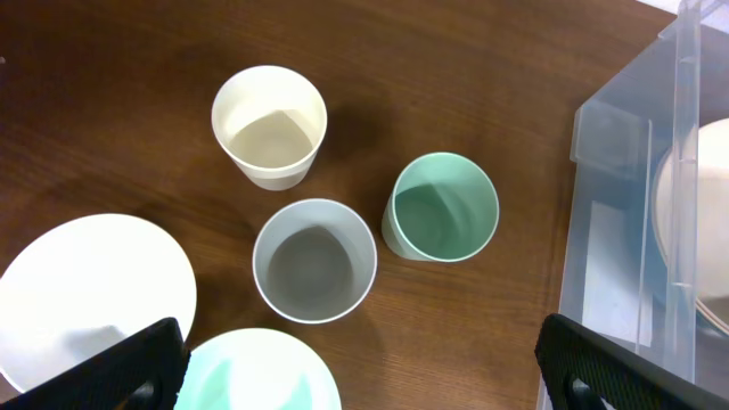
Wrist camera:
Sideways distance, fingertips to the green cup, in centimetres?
6.7 right
